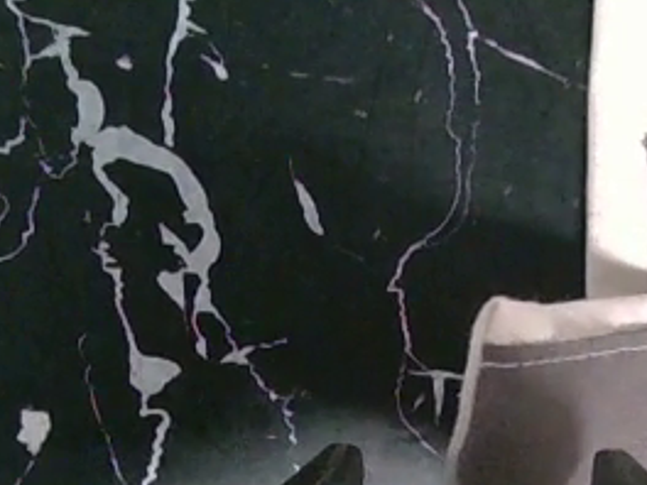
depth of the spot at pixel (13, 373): 16.7 cm
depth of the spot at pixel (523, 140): 18.2 cm
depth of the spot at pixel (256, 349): 17.4 cm
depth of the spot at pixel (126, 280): 17.0 cm
